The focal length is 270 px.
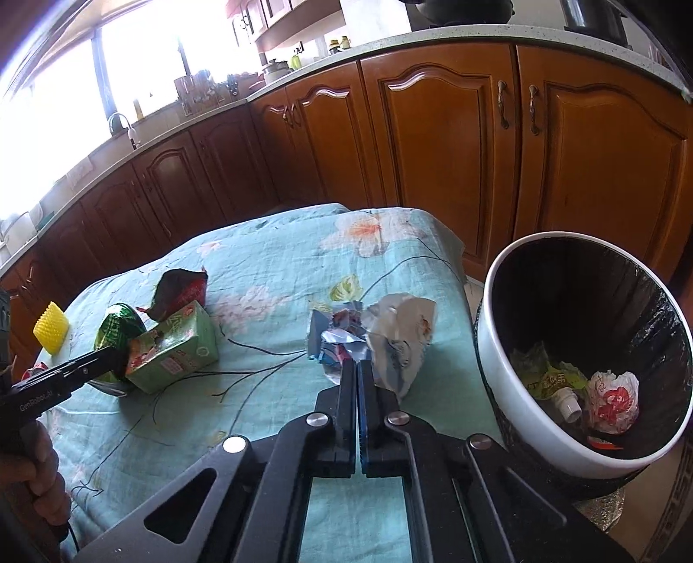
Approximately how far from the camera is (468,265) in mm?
782

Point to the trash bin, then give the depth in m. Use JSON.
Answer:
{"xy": [493, 329], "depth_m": 0.131}

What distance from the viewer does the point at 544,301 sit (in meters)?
0.208

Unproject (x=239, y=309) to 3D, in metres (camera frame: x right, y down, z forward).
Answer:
(-0.104, 0.012, 0.232)

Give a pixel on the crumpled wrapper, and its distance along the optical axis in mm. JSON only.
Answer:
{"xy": [372, 337], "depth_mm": 121}

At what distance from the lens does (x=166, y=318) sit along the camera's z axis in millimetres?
194

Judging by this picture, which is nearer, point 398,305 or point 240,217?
point 398,305

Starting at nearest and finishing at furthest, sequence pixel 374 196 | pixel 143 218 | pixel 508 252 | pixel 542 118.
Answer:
pixel 508 252, pixel 542 118, pixel 374 196, pixel 143 218

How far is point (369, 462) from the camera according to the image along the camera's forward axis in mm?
64

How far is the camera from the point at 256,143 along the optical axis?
1.258 m

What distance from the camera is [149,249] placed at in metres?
1.137

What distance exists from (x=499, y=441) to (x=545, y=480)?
0.073 metres

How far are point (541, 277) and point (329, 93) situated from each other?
2.930ft

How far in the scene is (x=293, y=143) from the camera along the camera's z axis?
3.499 ft

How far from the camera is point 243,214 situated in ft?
4.678

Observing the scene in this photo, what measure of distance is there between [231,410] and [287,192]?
1.439m

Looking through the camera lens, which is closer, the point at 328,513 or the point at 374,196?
the point at 328,513

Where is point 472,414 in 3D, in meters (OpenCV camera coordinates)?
(0.063, 0.062, 0.121)

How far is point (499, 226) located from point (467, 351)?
600 millimetres
